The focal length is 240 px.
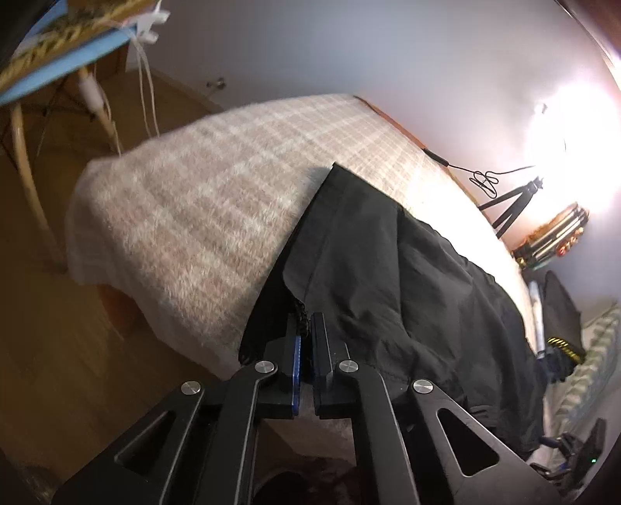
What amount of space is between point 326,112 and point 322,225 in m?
0.242

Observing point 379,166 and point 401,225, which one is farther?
point 379,166

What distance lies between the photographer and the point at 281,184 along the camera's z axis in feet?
0.628

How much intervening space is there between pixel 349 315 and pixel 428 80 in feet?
1.907

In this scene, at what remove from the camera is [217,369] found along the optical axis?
12.2 centimetres

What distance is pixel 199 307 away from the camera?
0.119m

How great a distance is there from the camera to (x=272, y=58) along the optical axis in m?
0.532

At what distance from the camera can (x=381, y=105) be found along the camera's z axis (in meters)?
0.499

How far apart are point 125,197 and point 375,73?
1.991 feet

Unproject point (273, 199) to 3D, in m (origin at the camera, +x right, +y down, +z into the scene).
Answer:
(-0.025, -0.044, 0.179)

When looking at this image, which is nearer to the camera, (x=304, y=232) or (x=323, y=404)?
(x=323, y=404)

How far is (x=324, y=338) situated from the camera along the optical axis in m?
0.096

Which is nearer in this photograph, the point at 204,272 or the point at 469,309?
the point at 204,272

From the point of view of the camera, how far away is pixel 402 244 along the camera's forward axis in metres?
0.215

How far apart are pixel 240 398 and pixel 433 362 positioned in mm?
156

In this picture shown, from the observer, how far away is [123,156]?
0.468 feet

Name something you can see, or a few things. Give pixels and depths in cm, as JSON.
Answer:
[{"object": "black pants", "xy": [392, 272], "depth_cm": 18.6}]

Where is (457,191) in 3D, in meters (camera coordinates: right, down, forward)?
(0.328, -0.144, 0.429)
